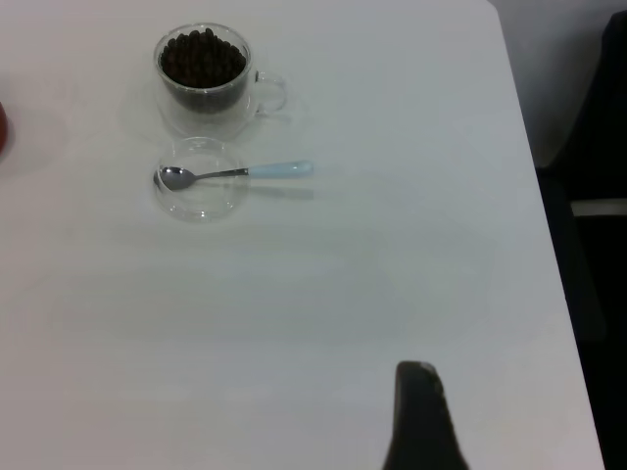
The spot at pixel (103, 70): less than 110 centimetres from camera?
yes
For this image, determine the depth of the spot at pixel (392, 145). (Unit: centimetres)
about 59.4 centimetres
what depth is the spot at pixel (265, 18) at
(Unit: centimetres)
about 67.4 centimetres
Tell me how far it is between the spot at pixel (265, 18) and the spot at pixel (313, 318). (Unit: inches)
about 14.4 inches
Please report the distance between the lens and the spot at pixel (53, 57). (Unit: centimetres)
about 62.3 centimetres
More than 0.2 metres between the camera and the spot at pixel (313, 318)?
yes
